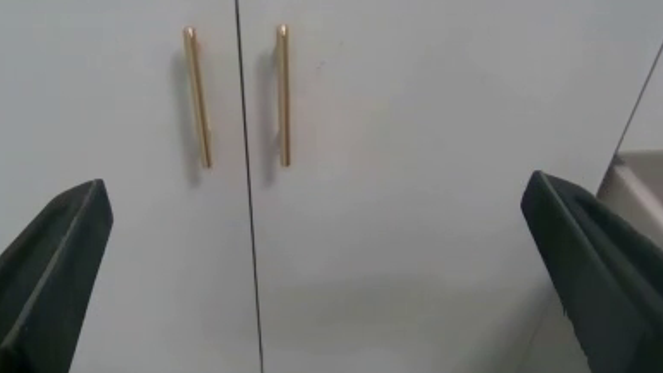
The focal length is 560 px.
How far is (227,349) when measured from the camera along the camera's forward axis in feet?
2.700

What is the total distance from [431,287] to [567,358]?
314 mm

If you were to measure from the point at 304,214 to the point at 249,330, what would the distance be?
0.237 metres

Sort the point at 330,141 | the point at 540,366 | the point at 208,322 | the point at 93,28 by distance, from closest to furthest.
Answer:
the point at 93,28
the point at 330,141
the point at 208,322
the point at 540,366

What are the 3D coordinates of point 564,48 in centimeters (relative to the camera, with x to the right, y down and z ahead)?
(22.3, -13.2, 57.2)

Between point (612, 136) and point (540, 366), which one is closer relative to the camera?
point (612, 136)

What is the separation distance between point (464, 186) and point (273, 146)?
22.9cm

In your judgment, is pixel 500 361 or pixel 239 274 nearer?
pixel 239 274

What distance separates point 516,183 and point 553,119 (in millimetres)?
86

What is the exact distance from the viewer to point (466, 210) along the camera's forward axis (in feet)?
2.276

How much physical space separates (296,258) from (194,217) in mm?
143

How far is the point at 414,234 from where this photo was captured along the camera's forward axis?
0.710m

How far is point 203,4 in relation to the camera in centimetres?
49.9

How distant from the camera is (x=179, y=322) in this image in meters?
0.770

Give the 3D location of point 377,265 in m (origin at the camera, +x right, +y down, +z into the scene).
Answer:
(0.058, 0.104, 0.740)

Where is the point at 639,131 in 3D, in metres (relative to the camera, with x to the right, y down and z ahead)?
(0.336, -0.059, 0.649)

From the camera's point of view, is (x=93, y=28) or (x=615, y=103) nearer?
(x=93, y=28)

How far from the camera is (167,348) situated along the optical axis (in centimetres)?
80.7

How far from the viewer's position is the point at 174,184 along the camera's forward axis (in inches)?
24.42

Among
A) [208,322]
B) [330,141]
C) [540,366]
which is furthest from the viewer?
[540,366]

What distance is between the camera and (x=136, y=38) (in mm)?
510

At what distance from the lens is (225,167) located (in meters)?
0.616

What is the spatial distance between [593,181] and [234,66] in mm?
436
